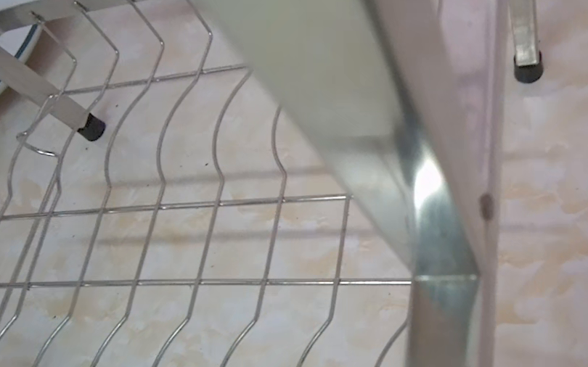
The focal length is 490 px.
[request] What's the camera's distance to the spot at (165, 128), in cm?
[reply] Approx. 37.5 cm.
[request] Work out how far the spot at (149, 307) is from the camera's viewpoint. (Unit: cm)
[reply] Approx. 31.4 cm.
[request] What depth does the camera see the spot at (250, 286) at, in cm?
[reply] Approx. 28.4 cm.
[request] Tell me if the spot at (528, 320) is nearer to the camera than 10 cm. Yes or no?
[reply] No.
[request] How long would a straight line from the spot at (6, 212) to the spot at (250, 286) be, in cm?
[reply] Approx. 22.0 cm.
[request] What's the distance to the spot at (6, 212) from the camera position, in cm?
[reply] Approx. 42.2 cm.
